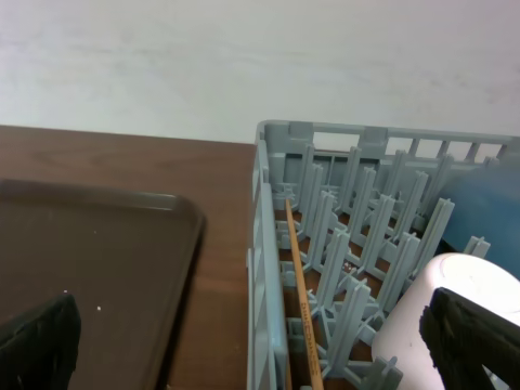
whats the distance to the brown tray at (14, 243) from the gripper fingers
About 0.355 m.
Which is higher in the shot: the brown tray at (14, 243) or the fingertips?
The brown tray at (14, 243).
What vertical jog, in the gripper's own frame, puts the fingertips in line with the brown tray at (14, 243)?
0.124 m down.
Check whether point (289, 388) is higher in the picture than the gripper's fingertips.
No.
